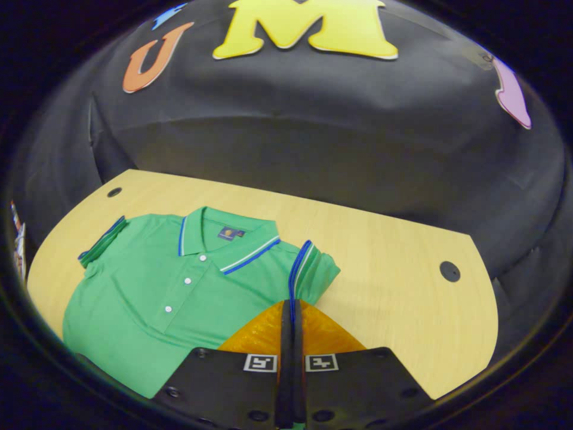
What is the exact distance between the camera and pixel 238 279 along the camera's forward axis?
0.227 m

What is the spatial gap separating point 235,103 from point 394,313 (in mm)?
460

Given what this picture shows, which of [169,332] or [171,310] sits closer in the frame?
[169,332]

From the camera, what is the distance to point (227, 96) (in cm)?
30.2

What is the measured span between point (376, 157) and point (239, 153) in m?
0.263

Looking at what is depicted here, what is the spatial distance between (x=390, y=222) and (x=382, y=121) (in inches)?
8.44

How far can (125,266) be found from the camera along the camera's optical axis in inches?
8.48

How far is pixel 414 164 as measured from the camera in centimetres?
28.3

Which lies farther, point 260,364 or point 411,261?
point 411,261

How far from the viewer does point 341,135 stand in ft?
0.965

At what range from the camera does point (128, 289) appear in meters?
0.185

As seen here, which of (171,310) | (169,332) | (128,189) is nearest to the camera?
(169,332)

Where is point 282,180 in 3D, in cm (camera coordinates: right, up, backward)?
(-0.9, 8.2, -39.7)

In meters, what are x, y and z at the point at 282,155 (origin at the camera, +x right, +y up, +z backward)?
(-0.007, 0.128, -0.357)

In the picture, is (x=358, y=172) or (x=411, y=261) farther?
(x=358, y=172)

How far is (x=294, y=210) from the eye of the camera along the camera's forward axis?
365mm

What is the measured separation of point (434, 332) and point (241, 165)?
478 mm

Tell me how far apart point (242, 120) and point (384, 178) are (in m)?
0.289

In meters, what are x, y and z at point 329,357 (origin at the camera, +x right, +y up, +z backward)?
(0.018, -0.066, -0.060)

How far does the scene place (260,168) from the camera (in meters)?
0.392

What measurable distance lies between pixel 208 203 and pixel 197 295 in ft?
0.738

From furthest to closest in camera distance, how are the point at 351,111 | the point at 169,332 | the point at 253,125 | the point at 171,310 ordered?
the point at 253,125, the point at 351,111, the point at 171,310, the point at 169,332

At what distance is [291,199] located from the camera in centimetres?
39.6
